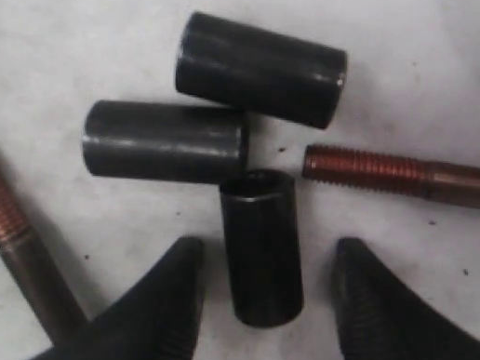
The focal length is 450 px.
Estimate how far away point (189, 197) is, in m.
0.118
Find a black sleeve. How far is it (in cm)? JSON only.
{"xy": [260, 248], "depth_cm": 10.3}
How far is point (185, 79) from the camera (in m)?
0.093
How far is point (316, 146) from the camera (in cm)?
10.7
